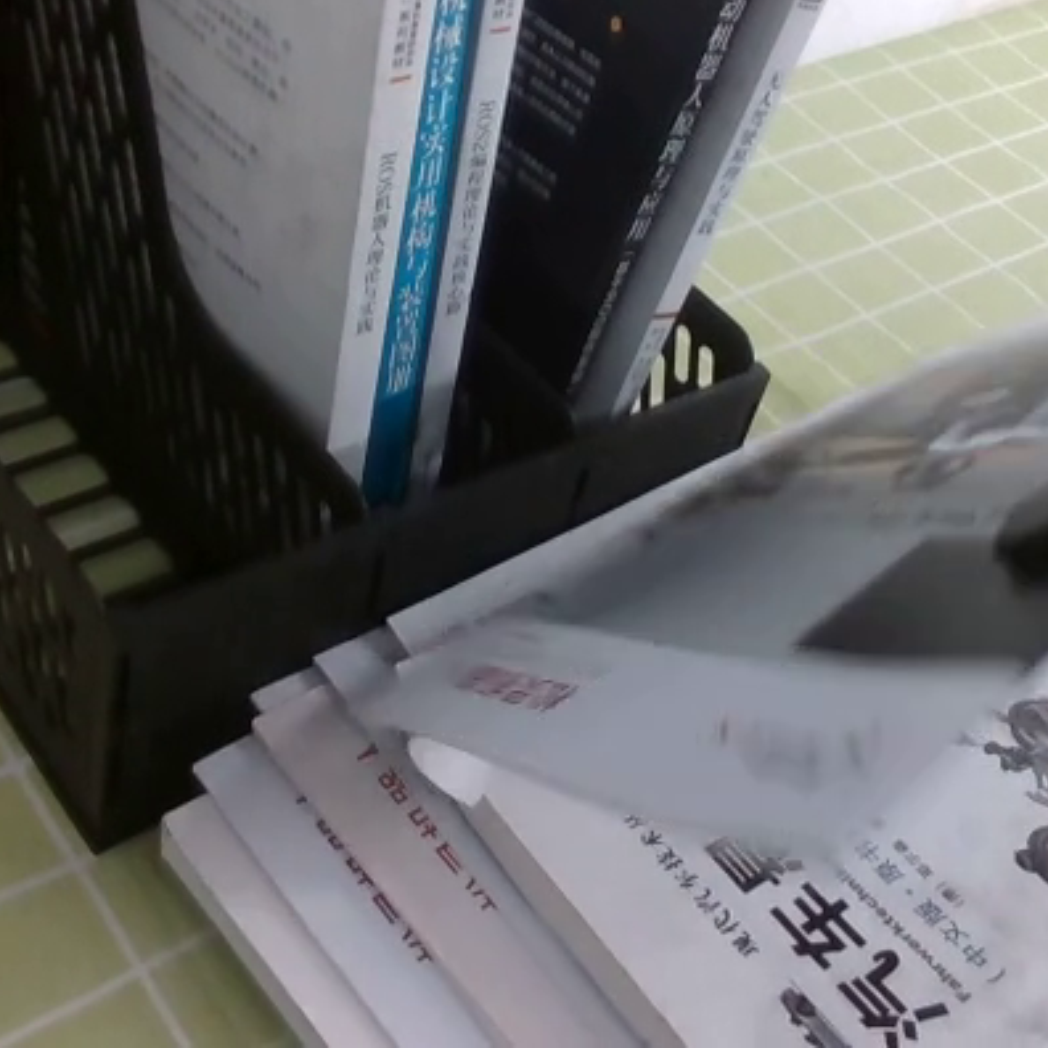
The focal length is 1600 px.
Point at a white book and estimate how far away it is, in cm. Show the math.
Location: (321, 1006)
Endpoints: (242, 960), (297, 918)
Apparent size = √((297 - 242)² + (960 - 918)²) = 69 px
Actual size ≈ 1.8 cm
Distance = focal length · actual size / apparent size = 1600 · 1.8 / 69 = 41.7 cm
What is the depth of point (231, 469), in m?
0.518
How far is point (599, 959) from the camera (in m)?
0.404
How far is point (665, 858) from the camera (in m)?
0.429
